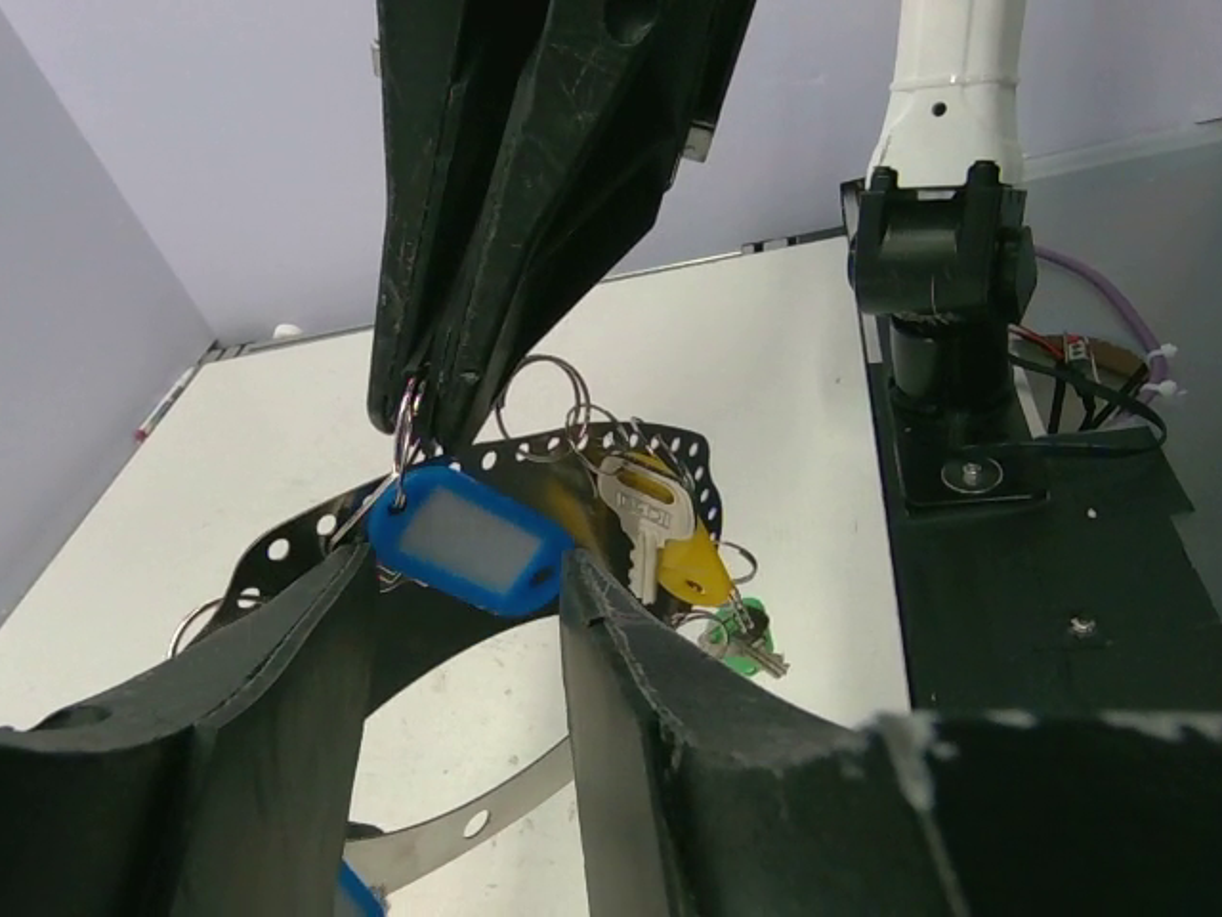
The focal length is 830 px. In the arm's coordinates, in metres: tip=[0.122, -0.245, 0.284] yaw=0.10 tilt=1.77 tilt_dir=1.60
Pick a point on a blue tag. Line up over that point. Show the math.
Blue tag: pixel (466, 543)
Going straight down, the gripper lands at: (473, 579)
Gap right in the picture ≈ 0.000 m
Gap up in the picture ≈ 0.005 m
Picture right, in the arm's axes = (cos(yaw), sin(yaw)) = (cos(0.10), sin(0.10)) = (0.995, 0.100)
Picture up, in the arm's axes = (-sin(yaw), cos(yaw)) = (-0.100, 0.995)
Move = gap right × picture right + gap up × picture up = 0.000 × (0.995, 0.100) + 0.005 × (-0.100, 0.995) = (-0.001, 0.005) m
Target = tip + move = (0.122, -0.245) + (-0.001, 0.005) = (0.121, -0.240) m
Length of the move = √((-0.001)² + 0.005²) = 0.005 m
Lined up before moving (within 0.02 m)? 0.005 < 0.02, so yes
